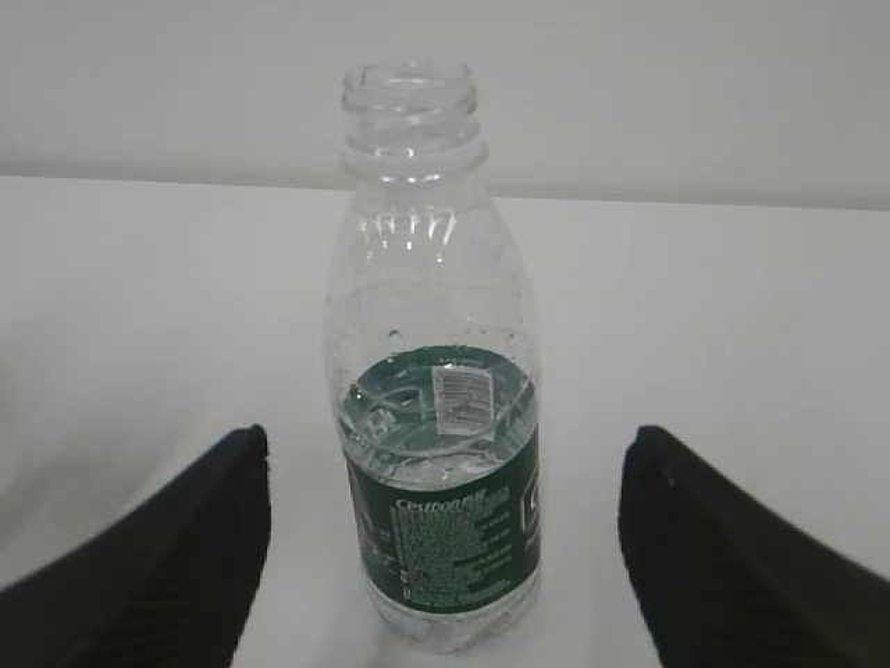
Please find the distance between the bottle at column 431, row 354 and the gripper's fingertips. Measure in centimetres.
Distance is 6.1 cm.
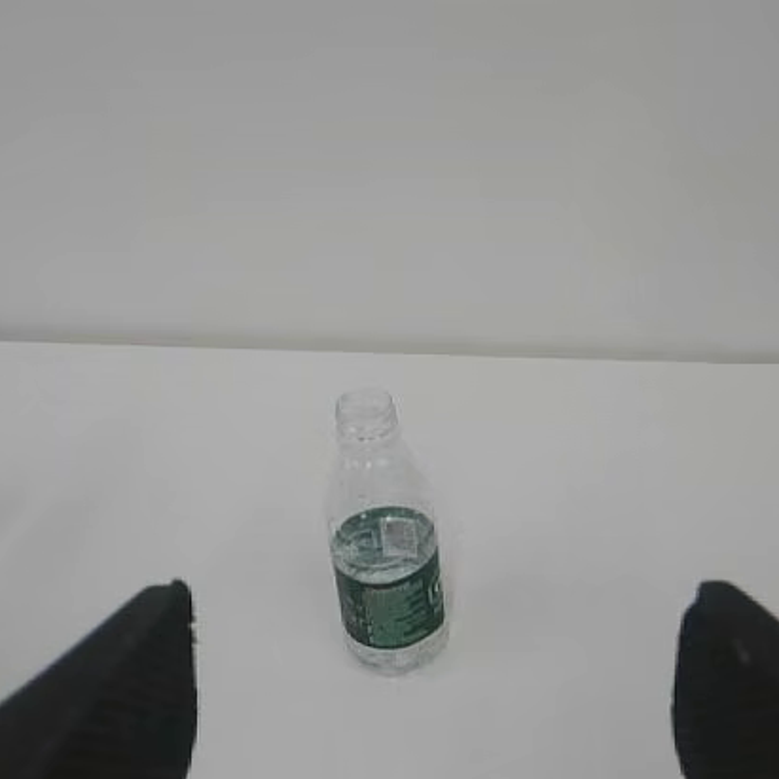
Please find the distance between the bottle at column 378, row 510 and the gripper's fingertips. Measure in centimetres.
Distance is 35.8 cm.
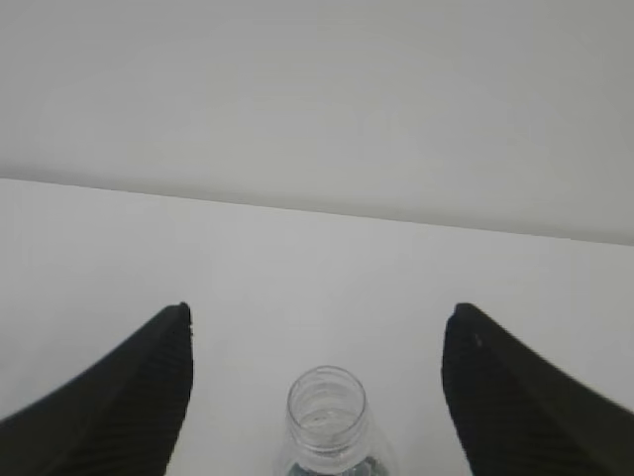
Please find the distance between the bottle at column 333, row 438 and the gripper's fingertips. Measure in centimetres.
Distance is 7.8 cm.
